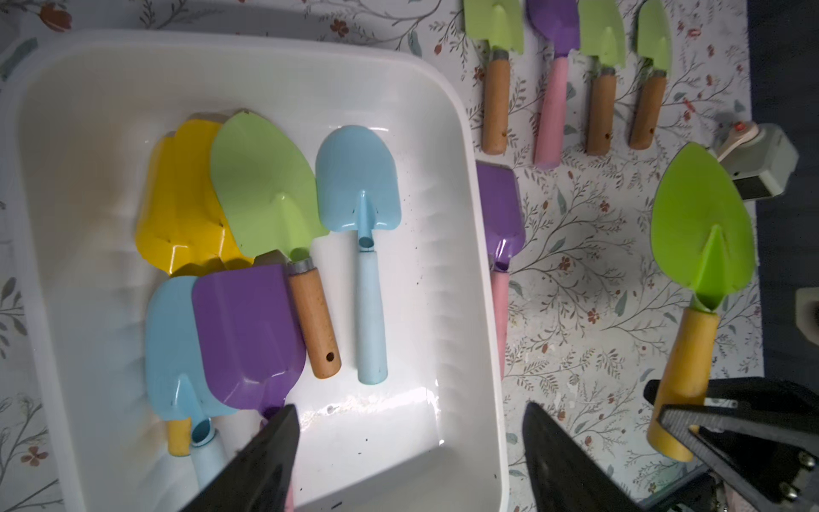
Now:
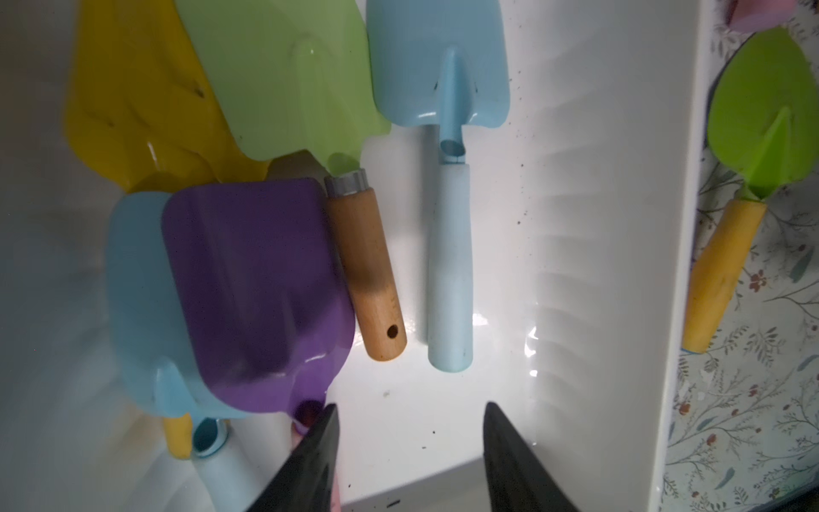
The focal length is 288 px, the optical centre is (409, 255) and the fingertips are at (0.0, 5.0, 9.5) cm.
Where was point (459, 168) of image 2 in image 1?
[369, 254]
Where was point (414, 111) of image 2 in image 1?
[341, 223]
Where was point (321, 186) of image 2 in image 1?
[285, 268]
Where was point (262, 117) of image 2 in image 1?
[253, 234]
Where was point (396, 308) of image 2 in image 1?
[333, 341]
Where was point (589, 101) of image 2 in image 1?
[451, 211]
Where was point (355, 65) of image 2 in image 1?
[308, 200]
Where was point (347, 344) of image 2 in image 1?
[300, 368]
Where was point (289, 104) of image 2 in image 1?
[269, 226]
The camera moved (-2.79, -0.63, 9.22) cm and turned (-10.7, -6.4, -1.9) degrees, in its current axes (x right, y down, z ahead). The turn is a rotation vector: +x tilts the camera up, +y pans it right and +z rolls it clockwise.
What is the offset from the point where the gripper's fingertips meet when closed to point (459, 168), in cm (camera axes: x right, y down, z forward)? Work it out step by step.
Match in image 1: (369, 254)
Lens distortion: small
With the camera's turn undone = (369, 254) rotated by (10.7, 6.4, 1.9) degrees = (402, 199)
Shift in x = 402 - 459 = -57 px
Pixels from centre = 402 - 409 = -7 px
Depth = (focal length × move right - pixels from centre × move ahead) / shift = (288 × (-2.79) - (-7) × 9.22) / (-57) = (-803.52 - (-64.54)) / (-57) = -738.98 / (-57) = 13.0 cm
Right of the camera ≈ 2.3 cm
Down from the camera ≈ -3.7 cm
Offset = (right, down, depth) - fingertips = (2.3, -3.7, 13.0) - (0.0, 5.0, 9.5) = (2.3, -8.7, 3.5) cm
If I closed now, would that point be between the fingertips? no
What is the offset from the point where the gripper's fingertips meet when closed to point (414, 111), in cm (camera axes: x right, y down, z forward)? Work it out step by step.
Match in image 1: (341, 223)
Lens distortion: small, but non-square pixels can throw off triangulation
Depth by eye ≈ 12.5 cm
Right of the camera ≈ 0.2 cm
Down from the camera ≈ -5.9 cm
Offset = (right, down, depth) - fingertips = (0.2, -5.9, 12.5) - (0.0, 5.0, 9.5) = (0.2, -10.9, 3.0) cm
If I closed now, would that point be between the fingertips? no
